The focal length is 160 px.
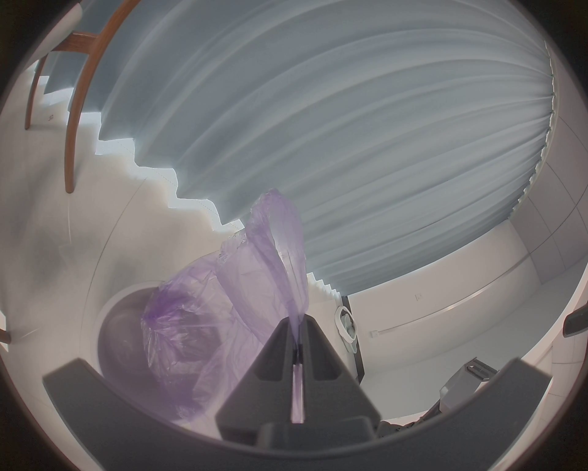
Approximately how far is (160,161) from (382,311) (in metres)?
2.294

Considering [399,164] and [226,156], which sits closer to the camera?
[226,156]

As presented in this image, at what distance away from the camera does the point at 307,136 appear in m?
0.486

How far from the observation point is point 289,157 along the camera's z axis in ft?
1.732

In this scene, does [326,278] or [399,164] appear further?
[326,278]

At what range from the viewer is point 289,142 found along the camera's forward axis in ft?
1.626

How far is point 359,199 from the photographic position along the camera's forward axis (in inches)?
28.32

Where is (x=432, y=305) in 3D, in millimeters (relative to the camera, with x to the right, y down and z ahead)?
(1605, 801, 1380)

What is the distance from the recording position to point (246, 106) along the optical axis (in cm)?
37.9

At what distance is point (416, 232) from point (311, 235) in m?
0.765

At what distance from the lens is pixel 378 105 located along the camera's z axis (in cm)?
40.3

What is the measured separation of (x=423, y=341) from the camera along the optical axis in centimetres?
126.1

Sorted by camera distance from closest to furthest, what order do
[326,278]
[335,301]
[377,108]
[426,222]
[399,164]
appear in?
[377,108] < [399,164] < [426,222] < [326,278] < [335,301]

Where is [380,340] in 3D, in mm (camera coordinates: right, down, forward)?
(1014, 1235, 1523)

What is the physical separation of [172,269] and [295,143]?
58.3cm

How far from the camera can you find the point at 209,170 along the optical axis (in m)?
0.440

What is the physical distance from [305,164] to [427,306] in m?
2.046

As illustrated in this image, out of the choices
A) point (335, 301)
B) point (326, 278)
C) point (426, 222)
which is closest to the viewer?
point (426, 222)

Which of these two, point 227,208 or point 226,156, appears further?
point 227,208

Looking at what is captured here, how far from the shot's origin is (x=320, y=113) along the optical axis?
39.4 centimetres

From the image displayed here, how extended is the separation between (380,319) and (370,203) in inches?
63.60

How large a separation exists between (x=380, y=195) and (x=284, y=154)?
494 mm

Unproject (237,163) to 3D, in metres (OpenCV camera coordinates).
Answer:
(-0.190, -0.243, 0.485)
